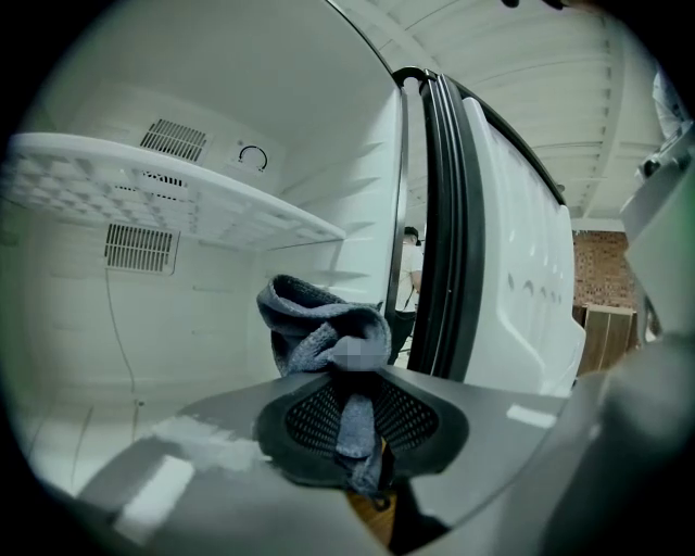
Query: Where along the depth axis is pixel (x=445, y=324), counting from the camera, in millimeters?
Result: I'd say 94 mm.
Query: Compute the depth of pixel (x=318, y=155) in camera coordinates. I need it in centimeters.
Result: Somewhere near 17.2 cm.
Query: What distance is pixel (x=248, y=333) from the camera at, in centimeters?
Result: About 22.3 cm from the camera.
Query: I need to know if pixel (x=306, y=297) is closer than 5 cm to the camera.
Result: No.
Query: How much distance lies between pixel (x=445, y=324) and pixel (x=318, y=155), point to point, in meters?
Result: Close to 0.225 m.
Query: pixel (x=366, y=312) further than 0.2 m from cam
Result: No.
